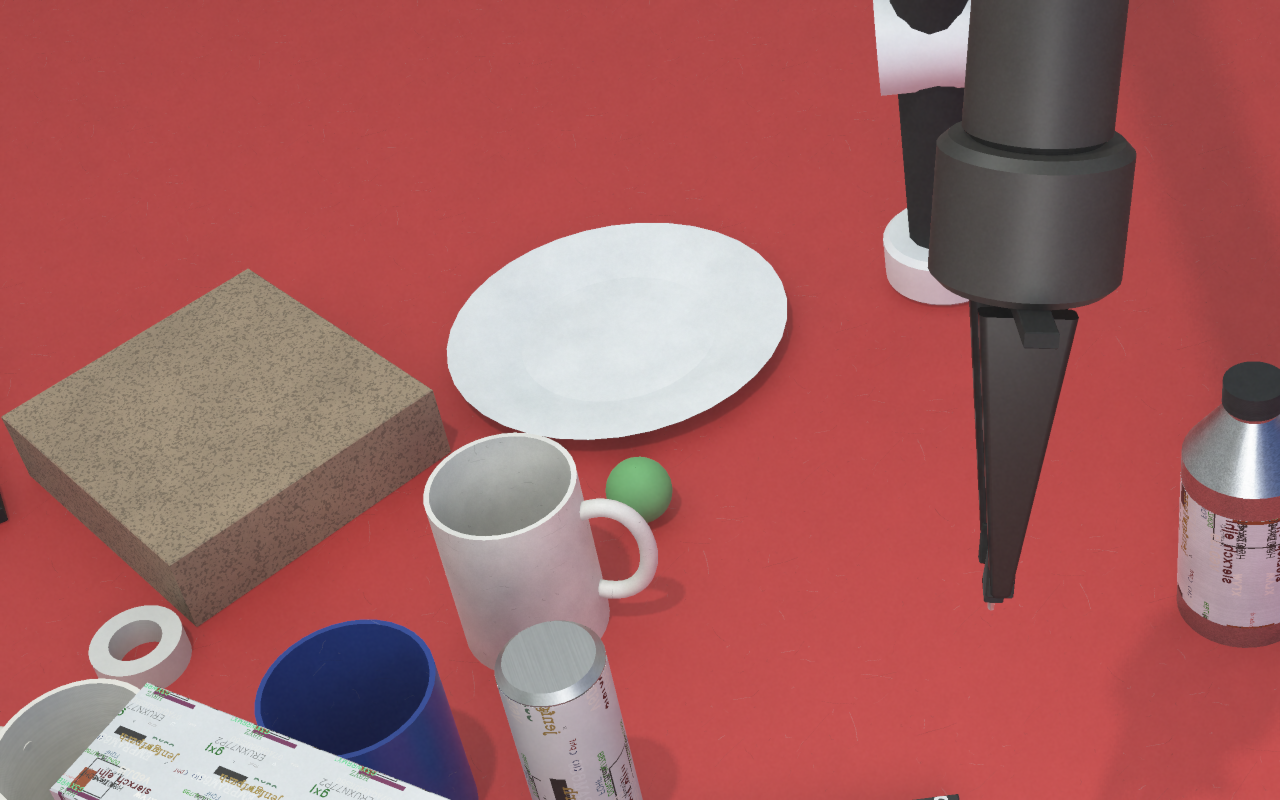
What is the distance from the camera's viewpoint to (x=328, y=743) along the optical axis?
1.01 m

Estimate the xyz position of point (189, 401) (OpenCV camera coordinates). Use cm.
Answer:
(-28.7, 0.1, 122.0)

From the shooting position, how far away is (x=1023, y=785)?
95.9 centimetres

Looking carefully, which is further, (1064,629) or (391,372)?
(391,372)

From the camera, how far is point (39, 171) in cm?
157.8

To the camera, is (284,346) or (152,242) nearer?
(284,346)

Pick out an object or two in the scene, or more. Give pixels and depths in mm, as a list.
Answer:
- plate [617, 331]: 1287 mm
- ball [641, 486]: 1120 mm

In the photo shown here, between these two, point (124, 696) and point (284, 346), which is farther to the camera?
point (284, 346)

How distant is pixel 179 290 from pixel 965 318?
577mm

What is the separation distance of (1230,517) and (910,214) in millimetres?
368

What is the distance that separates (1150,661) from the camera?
3.302ft

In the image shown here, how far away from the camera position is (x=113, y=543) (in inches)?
46.79

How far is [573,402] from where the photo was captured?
1234 mm

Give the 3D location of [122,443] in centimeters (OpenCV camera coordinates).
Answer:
(-32.3, 2.7, 119.8)

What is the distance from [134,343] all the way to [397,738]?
18.46 inches

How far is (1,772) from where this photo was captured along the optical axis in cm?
94.1

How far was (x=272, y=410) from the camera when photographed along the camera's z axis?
3.934ft

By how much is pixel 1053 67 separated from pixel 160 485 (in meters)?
0.70
